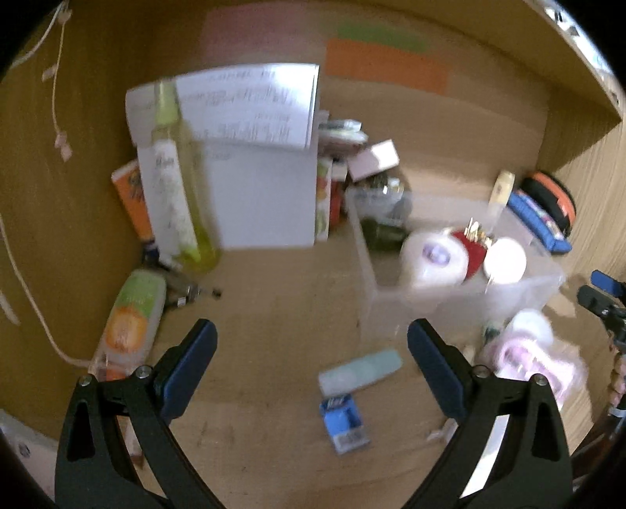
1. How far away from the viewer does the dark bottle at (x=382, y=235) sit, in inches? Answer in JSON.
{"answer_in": 10.8}
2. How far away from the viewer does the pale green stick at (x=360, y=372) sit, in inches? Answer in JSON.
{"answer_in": 6.8}
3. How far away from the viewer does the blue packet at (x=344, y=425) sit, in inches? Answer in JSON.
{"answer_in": 5.6}
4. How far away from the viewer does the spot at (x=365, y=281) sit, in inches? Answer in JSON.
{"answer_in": 6.7}
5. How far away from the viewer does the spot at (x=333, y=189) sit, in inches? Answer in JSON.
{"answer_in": 11.4}
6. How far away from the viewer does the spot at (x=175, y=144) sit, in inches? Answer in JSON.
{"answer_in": 6.9}
